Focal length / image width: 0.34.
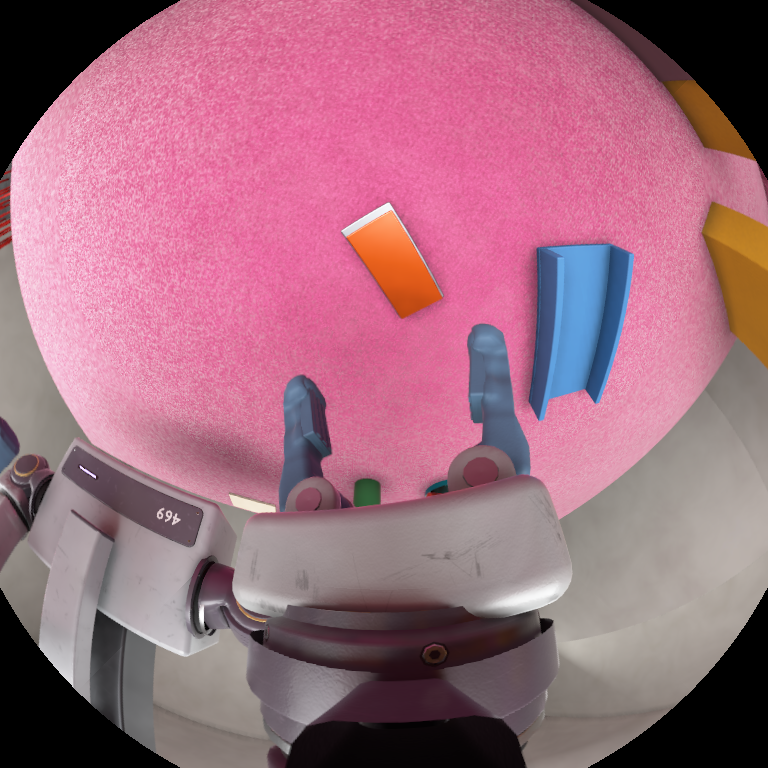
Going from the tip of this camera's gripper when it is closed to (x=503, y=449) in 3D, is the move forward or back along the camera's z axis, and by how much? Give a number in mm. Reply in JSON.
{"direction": "back", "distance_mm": 57}

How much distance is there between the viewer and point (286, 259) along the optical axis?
0.236 meters

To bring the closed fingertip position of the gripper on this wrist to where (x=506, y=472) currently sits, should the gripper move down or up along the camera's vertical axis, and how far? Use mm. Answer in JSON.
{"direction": "down", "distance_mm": 30}

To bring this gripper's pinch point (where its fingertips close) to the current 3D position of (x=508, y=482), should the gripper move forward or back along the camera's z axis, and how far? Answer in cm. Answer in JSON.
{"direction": "back", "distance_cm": 7.9}

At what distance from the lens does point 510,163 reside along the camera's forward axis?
167 millimetres

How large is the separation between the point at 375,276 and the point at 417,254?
46mm

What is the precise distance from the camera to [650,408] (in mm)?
405

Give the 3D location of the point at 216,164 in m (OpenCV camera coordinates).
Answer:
(-0.168, -0.220, 0.157)

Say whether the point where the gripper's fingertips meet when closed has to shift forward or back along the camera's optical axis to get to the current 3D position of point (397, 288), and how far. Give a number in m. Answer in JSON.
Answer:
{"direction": "forward", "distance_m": 0.128}

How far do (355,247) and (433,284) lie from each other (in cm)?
8.5

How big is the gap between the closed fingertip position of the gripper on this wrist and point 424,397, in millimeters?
248

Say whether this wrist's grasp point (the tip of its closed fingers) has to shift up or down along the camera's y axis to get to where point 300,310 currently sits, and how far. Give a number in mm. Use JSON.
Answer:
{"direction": "up", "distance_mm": 74}

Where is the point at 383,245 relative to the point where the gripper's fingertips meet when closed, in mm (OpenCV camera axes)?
(-4, -121, 99)

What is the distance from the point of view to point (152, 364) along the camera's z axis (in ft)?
1.032

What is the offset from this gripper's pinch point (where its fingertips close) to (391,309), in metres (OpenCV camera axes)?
(0.005, -0.073, 0.154)

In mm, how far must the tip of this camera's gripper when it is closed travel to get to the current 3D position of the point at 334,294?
176

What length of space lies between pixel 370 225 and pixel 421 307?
0.326ft

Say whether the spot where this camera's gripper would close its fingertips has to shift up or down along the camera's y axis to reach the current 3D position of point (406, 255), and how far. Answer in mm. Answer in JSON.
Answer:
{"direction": "up", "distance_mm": 114}

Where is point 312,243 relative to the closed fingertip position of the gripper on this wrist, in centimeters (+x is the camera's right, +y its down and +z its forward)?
(-7.4, -13.1, 10.4)

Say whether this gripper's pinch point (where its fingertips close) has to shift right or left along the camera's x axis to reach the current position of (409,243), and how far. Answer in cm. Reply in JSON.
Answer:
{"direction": "right", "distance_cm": 2.1}
